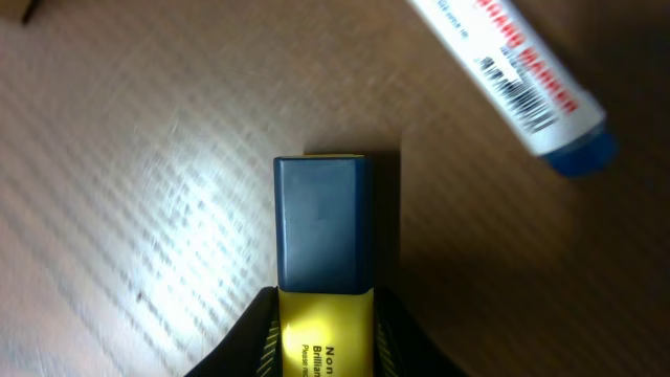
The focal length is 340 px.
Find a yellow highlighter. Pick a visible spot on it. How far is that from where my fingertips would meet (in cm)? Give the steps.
Where the fingertips would meet: pixel (331, 311), depth ≈ 9.5 cm
Yellow highlighter: pixel (321, 182), depth ≈ 7.8 cm
Ahead = object depth - fingertip depth = 7.8 - 9.5 = -1.7 cm
Right of the fingertips ≈ -0.2 cm
Down from the fingertips ≈ -3.6 cm
Distance = √(ahead² + right² + down²) = √((-1.7)² + (-0.2)² + (-3.6)²) = 4.0 cm
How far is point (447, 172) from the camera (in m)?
0.092
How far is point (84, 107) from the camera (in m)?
0.104
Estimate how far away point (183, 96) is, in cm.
9.9
